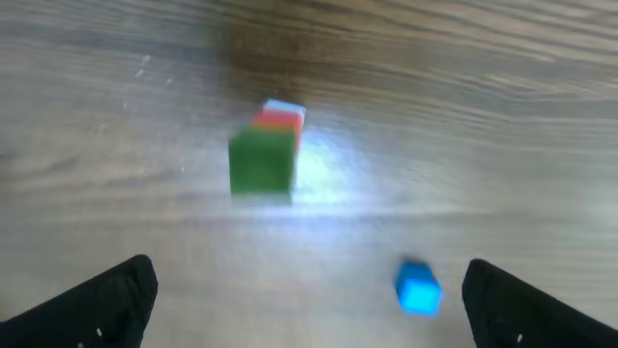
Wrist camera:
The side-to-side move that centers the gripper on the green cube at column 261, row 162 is 20 millimeters to the left.
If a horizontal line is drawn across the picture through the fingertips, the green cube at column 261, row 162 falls above it.
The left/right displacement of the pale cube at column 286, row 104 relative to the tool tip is 18 millimeters to the left.
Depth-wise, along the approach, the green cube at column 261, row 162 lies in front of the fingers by 44 millimeters.
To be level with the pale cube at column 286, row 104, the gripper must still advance 143 millimeters.
